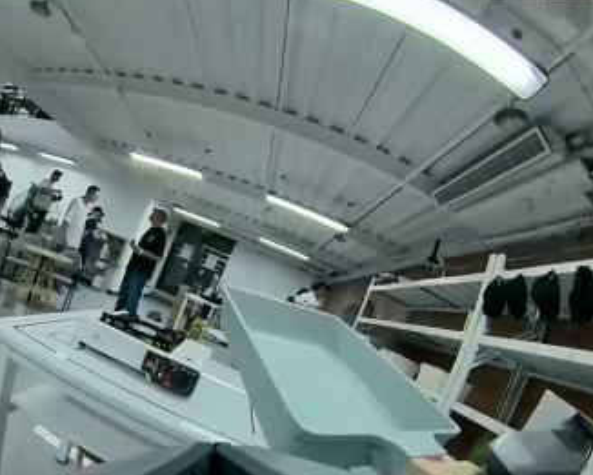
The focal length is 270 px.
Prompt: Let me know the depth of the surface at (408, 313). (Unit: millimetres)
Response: 3724 millimetres, roughly.

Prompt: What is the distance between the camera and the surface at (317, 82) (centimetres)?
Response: Estimated at 237.3 centimetres.

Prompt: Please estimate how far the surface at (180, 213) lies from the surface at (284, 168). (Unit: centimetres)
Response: The distance is about 231.4 centimetres.

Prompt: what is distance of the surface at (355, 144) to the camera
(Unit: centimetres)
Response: I'd estimate 284.4 centimetres.

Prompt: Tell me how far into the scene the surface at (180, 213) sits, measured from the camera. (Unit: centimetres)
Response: 501.2 centimetres.

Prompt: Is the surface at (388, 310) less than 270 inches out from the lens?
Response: Yes

